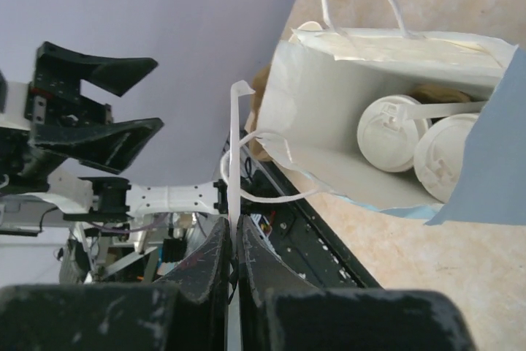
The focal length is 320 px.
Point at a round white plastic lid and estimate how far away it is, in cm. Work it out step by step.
Position in the image: (389, 135)
Endpoints: (375, 167), (406, 96)
Apparent size = √((406 - 375)² + (167 - 96)²) = 77 px
Real size ≈ 8.8 cm
Distance from the camera = focal length · real size / apparent size = 320 · 8.8 / 77 = 36.6 cm
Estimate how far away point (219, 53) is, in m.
0.833
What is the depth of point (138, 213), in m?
0.661
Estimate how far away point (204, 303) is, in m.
0.044
